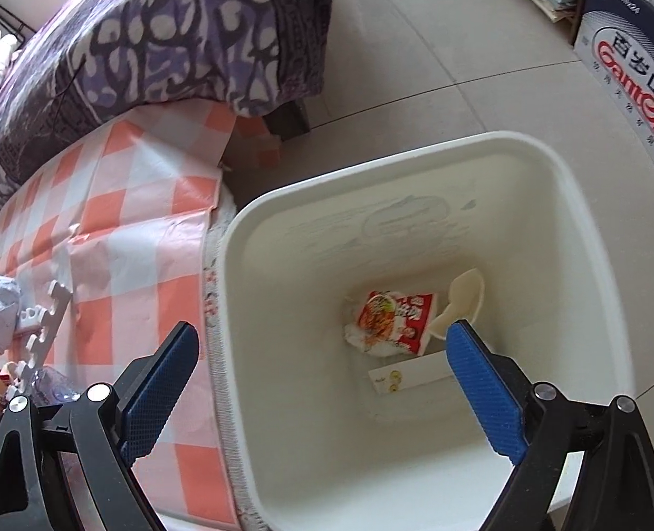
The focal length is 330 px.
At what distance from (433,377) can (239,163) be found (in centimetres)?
44.7

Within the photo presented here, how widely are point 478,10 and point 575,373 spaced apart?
0.761 meters

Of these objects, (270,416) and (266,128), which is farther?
(266,128)

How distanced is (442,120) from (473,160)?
0.354m

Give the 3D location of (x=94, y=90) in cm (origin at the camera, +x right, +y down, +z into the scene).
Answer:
(-30.6, -22.0, 29.6)

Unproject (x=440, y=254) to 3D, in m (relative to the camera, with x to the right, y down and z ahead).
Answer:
(0.120, -0.010, 0.330)

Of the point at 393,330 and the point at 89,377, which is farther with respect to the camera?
the point at 393,330

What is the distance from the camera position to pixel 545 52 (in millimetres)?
444

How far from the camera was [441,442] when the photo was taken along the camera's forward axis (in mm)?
295

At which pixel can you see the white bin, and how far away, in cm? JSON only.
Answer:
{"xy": [594, 263], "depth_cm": 13.6}

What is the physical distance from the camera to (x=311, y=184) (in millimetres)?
192

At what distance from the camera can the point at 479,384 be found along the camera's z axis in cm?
8.5

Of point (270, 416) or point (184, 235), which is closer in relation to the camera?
point (270, 416)

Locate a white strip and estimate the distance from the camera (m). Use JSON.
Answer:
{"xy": [409, 376], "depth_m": 0.374}

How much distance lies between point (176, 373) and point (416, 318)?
0.307 m

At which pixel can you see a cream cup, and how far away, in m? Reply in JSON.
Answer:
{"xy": [464, 302], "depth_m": 0.342}

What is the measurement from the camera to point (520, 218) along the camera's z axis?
21.7 centimetres

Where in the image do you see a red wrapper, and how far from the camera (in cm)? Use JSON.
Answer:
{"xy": [393, 324], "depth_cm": 37.0}

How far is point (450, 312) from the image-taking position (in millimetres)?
333

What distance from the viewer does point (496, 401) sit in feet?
0.242

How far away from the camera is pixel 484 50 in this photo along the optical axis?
0.482m
